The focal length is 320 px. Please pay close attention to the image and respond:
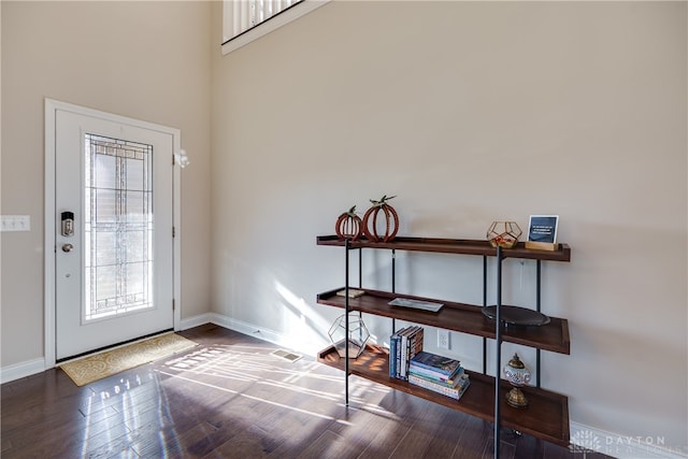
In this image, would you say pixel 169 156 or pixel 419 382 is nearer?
pixel 419 382

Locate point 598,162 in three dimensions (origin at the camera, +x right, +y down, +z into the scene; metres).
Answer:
(1.29, -0.34, 1.60)

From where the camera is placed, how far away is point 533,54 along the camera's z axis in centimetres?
175

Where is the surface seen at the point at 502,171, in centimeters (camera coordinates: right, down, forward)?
(93, -34, 184)

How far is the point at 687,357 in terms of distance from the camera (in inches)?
57.0

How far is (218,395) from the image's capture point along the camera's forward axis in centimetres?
215

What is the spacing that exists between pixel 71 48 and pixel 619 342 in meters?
4.23

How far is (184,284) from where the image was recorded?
3377mm

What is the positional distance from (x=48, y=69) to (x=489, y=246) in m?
3.44

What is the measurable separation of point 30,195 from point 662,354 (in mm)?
4056

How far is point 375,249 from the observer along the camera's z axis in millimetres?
2365

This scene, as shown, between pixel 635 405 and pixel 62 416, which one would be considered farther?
pixel 62 416

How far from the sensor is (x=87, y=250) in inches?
105

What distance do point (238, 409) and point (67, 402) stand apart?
1119 millimetres

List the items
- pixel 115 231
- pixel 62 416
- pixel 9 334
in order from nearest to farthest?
pixel 62 416, pixel 9 334, pixel 115 231

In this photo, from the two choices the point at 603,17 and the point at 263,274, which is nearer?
the point at 603,17

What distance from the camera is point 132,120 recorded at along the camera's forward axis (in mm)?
2900

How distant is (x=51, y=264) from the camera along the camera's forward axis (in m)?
2.47

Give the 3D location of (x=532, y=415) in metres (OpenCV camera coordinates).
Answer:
(0.92, 0.90, 1.53)

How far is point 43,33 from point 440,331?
3.66 m

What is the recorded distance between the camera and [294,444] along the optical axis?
1.69 meters

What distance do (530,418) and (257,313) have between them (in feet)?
7.96

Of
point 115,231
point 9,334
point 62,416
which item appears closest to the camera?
point 62,416
